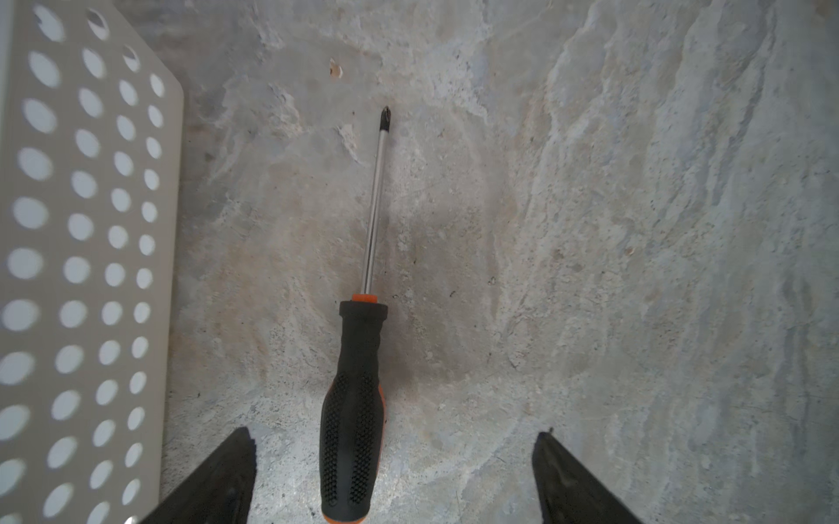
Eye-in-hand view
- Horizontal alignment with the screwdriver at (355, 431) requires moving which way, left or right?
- Easy: left.
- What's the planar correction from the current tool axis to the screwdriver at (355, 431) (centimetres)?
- It's 2.6cm to the left and 3.1cm down in the gripper's frame.
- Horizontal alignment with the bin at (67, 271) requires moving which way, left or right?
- Easy: left.
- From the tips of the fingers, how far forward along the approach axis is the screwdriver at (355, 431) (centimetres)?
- 2.5cm.
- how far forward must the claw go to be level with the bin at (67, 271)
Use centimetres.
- 2.8cm in the pointing direction.
